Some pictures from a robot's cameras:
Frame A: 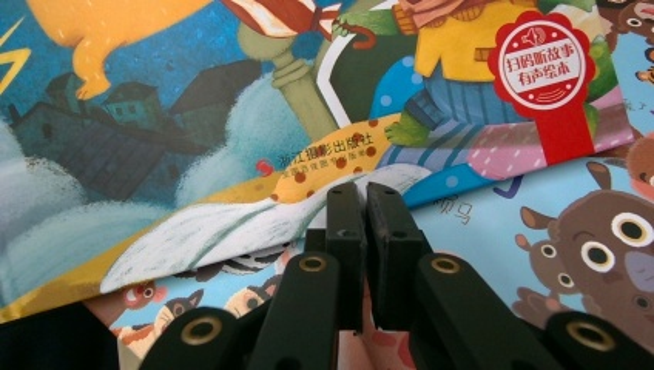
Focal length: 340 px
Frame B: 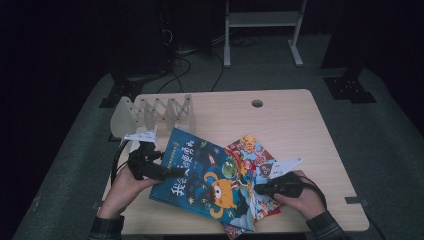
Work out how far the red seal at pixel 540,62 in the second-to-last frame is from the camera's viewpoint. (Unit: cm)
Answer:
10.4 cm
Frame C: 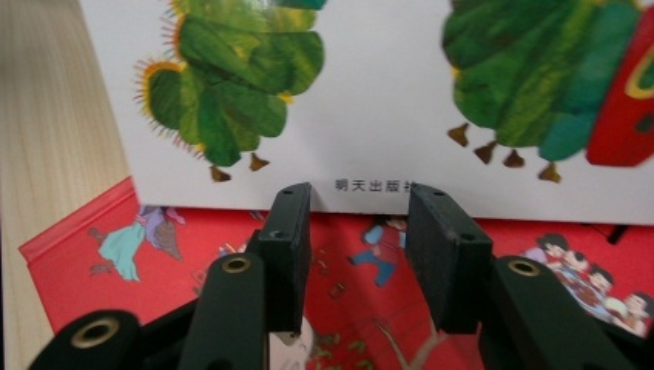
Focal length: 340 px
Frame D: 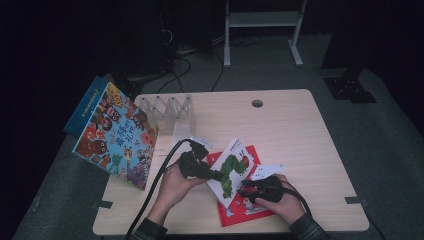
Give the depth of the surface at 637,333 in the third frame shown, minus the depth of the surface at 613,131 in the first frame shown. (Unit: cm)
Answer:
-2.7 cm
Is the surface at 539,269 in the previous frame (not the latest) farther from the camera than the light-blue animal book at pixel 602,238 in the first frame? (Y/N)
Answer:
N
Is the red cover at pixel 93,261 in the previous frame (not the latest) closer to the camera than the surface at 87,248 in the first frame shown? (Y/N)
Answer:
N
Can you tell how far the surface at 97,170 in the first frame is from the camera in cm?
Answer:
9.9 cm
